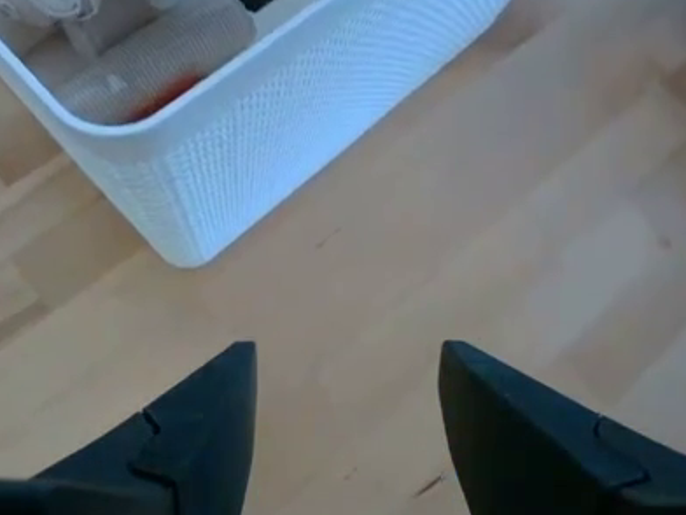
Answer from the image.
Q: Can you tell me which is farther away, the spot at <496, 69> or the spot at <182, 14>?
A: the spot at <496, 69>
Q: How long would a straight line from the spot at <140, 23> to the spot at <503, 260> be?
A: 300mm
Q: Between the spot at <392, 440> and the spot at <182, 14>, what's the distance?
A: 318mm
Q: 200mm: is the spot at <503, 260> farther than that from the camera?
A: yes
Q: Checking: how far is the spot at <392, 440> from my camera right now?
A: 362mm
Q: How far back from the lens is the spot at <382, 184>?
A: 415mm
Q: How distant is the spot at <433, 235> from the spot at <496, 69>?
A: 154mm
